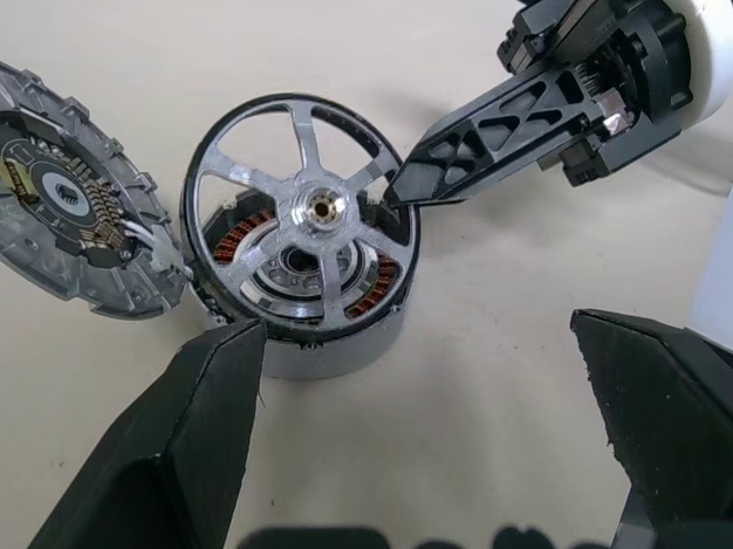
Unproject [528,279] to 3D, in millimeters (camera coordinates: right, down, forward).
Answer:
(77, 2, 218)

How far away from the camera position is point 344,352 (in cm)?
17.2

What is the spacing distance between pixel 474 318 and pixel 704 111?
108 mm

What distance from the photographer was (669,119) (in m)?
0.146

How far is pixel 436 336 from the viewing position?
192 mm

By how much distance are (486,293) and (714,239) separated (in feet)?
0.473

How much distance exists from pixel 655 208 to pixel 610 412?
21.7 cm

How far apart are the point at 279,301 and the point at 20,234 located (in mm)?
76

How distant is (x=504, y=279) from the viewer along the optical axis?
217mm

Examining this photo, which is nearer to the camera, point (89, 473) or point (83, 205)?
point (89, 473)

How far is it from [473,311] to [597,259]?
0.261 feet

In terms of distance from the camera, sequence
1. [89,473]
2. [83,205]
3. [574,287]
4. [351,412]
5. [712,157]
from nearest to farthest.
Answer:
[89,473] → [83,205] → [351,412] → [574,287] → [712,157]

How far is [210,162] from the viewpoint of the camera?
0.465 feet

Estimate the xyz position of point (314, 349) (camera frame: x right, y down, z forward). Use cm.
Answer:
(-1.8, 2.6, 16.2)

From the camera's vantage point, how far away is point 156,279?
5.44 inches

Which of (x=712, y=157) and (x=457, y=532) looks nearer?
(x=457, y=532)

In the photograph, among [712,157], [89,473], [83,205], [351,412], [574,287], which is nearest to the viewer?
[89,473]

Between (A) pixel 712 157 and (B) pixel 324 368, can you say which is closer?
(B) pixel 324 368

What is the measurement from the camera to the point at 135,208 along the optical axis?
15.4 centimetres

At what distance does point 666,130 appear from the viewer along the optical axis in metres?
0.148

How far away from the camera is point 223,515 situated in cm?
7.5

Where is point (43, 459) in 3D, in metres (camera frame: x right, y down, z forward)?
(-0.102, 0.059, 0.145)

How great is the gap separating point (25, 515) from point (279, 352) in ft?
0.285
